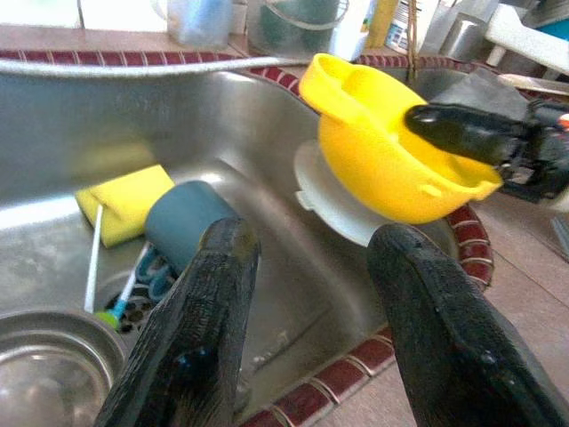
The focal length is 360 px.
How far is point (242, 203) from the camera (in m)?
0.434
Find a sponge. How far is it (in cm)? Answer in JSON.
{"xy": [124, 199], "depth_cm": 36.0}
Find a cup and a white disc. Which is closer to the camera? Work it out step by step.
Cup: pixel (183, 227), depth ≈ 31.8 cm
White disc: pixel (334, 206), depth ≈ 23.1 cm
Compare the depths: 23.1 < 31.8
Closer to the camera: white disc
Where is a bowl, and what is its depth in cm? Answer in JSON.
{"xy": [381, 152], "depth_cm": 19.4}
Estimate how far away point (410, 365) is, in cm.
7.6
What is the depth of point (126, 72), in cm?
31.7
